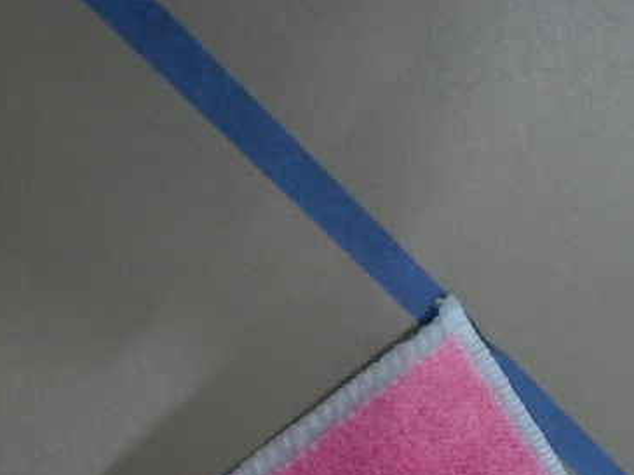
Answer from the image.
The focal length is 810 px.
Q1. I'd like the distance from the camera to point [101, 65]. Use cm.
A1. 16.7 centimeters.

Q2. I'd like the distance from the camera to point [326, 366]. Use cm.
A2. 19.3 centimeters.

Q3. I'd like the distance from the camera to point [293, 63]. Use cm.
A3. 17.8 centimeters.

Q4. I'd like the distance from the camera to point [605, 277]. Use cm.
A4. 21.5 centimeters.

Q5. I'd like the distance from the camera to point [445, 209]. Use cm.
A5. 19.6 centimeters.

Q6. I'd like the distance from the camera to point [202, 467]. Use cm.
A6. 18.8 centimeters.

